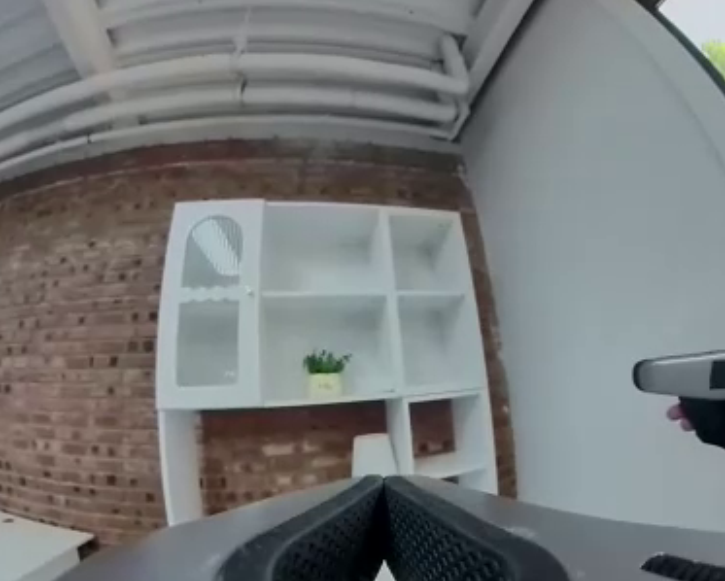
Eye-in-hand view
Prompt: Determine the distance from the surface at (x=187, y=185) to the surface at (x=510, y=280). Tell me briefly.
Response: Close to 1566 millimeters.

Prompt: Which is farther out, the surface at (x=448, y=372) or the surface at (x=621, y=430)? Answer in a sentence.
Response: The surface at (x=448, y=372) is the farther one.

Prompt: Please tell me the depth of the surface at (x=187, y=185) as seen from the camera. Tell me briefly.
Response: Roughly 1287 millimeters from the viewpoint.

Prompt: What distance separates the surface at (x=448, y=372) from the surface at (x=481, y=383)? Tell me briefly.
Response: Approximately 226 millimeters.

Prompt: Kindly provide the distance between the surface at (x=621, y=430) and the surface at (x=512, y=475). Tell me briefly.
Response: Somewhere around 592 millimeters.

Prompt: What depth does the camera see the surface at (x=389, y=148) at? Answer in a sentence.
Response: The surface at (x=389, y=148) sits about 1566 millimeters away.

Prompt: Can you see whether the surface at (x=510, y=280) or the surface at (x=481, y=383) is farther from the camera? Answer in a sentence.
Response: The surface at (x=510, y=280) is the more distant one.

